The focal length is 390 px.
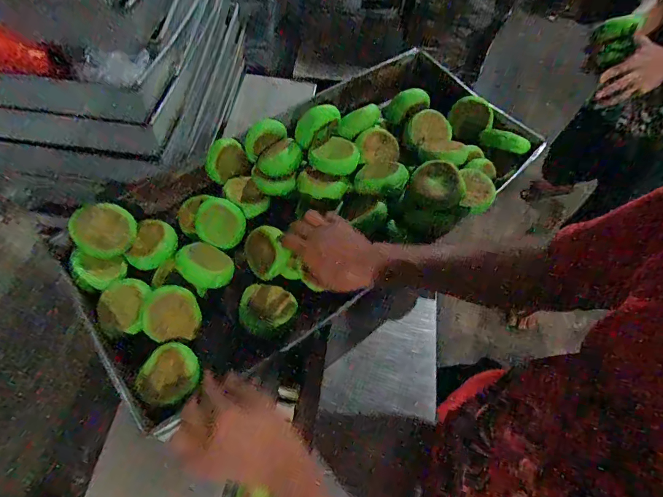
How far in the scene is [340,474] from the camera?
51.9 centimetres

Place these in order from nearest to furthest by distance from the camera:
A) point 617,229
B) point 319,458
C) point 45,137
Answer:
point 617,229
point 319,458
point 45,137

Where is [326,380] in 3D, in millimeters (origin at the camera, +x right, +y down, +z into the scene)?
(-8, 196, 573)

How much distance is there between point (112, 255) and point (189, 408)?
0.27 metres

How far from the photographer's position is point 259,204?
0.66 meters

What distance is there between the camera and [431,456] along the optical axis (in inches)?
20.74

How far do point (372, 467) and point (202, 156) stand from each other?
57.1 centimetres

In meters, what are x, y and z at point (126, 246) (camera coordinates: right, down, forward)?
(-0.328, -0.003, 0.616)

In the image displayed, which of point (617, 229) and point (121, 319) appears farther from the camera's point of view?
point (121, 319)

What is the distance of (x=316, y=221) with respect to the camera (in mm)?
528

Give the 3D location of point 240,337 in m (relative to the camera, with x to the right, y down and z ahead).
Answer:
(-0.135, 0.132, 0.571)

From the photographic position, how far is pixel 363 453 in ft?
1.75

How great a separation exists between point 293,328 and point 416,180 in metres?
0.31

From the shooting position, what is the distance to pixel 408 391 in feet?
1.86

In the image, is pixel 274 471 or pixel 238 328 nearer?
pixel 274 471

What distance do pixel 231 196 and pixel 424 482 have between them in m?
0.52

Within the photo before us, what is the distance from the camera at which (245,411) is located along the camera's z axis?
536 mm

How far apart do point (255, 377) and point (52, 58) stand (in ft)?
1.78

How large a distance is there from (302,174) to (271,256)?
153 mm

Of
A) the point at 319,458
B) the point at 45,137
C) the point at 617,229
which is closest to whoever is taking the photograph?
the point at 617,229

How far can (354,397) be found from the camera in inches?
22.29

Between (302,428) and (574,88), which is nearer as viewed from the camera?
(302,428)

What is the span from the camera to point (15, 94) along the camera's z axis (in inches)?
21.88
